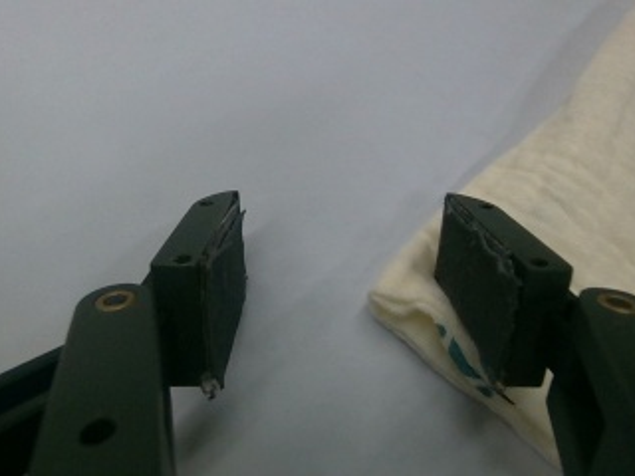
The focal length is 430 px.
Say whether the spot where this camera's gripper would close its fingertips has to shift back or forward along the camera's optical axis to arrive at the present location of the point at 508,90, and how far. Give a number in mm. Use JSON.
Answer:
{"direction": "forward", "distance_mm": 27}

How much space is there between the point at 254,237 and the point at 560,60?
123mm

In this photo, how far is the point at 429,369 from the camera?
3.74 inches

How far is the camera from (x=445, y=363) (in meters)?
0.091

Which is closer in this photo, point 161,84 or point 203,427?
point 203,427

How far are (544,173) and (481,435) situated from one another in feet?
0.238

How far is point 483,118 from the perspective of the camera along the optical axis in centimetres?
13.3

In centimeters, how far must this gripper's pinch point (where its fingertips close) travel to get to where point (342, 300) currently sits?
1.3

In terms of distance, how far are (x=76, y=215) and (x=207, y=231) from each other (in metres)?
0.053

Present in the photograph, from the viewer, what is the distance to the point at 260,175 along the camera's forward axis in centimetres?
12.0

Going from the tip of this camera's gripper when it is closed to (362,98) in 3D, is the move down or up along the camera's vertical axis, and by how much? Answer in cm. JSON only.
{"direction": "up", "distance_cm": 5.0}

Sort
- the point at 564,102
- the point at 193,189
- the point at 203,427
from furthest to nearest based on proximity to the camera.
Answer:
the point at 564,102 > the point at 193,189 > the point at 203,427

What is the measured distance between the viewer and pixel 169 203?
11.4 cm

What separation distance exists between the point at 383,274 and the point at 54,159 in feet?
0.315

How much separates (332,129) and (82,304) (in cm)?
8.6

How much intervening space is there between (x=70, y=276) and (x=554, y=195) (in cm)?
12.4

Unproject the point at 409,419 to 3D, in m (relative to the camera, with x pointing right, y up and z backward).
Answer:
(0.020, -0.039, -0.092)

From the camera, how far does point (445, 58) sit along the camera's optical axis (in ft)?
0.477

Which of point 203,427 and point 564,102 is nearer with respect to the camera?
point 203,427

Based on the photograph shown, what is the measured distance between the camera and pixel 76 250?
106 mm

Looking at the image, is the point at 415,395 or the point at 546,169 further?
the point at 546,169

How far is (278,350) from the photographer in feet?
0.319

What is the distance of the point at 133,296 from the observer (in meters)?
0.069

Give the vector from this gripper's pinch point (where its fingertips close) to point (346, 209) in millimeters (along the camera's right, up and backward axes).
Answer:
(-1, 14, -3)

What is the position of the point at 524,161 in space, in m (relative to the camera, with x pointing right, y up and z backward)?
(0.060, 0.022, -0.124)

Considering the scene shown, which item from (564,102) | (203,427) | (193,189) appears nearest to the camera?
(203,427)

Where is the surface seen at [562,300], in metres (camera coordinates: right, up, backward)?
(0.040, -0.010, -0.070)
